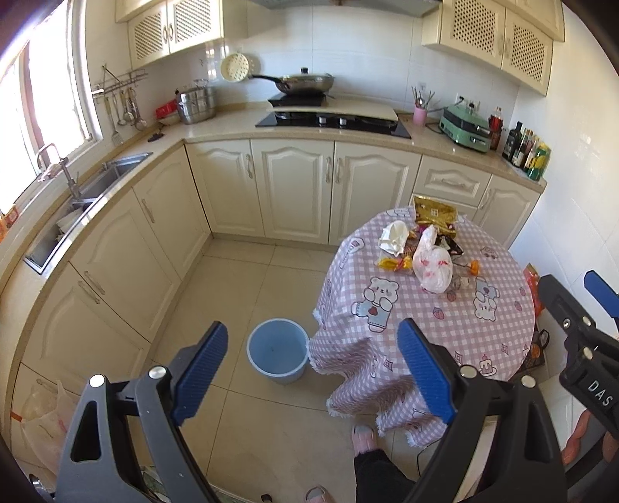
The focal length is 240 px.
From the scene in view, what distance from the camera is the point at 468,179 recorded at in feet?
3.107

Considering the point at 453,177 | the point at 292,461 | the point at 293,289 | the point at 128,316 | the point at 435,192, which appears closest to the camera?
the point at 292,461

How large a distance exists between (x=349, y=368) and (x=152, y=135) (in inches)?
68.31

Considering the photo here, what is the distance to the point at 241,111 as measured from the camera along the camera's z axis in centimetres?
129.5

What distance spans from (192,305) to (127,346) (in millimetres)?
500

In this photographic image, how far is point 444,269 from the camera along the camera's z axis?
46.9 centimetres

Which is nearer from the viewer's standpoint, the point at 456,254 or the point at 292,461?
the point at 456,254

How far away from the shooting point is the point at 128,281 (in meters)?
0.819

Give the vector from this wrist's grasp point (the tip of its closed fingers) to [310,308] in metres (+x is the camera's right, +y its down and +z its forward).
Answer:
(-0.008, 0.233, 1.132)

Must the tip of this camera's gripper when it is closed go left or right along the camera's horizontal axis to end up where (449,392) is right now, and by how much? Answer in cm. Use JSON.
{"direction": "right", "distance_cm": 5.1}

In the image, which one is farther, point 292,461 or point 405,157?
point 405,157

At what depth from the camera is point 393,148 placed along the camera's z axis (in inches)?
37.05

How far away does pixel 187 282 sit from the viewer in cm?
134.4

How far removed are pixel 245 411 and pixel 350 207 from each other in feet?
3.746

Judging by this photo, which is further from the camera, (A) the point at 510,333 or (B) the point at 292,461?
(B) the point at 292,461

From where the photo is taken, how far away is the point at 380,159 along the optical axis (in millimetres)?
995

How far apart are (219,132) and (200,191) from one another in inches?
16.65

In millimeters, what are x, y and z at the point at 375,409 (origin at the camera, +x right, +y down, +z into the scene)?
(285, 676, 888)

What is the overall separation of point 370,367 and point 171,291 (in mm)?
1143

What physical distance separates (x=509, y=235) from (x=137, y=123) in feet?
8.396

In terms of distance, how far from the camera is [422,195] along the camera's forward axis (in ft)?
3.563

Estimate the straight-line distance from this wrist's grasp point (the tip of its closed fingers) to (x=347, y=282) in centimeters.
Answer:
39.9

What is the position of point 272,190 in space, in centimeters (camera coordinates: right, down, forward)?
(-20.8, -36.6, 123.3)

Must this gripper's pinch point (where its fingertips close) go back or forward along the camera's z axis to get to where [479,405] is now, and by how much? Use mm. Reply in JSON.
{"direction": "back", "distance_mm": 76}

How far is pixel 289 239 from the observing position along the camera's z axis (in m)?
1.489

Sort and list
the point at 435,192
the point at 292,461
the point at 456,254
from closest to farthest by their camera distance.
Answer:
the point at 456,254 → the point at 292,461 → the point at 435,192

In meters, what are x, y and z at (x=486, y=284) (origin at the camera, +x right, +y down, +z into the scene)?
(0.463, 0.069, 0.501)
